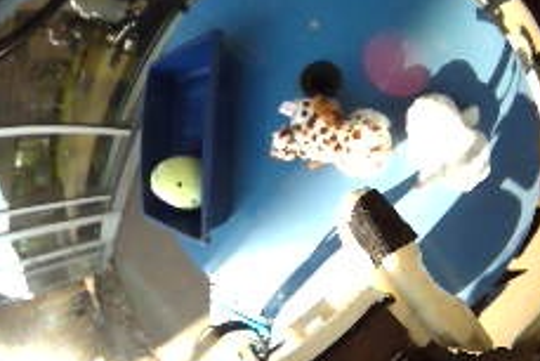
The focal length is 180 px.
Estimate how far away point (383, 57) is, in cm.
20.5
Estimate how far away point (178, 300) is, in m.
1.885
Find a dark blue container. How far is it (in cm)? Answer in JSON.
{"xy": [187, 112], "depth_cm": 41.7}
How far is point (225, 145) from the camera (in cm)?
33.4
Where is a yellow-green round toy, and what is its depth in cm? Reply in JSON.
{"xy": [178, 175], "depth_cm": 31.9}
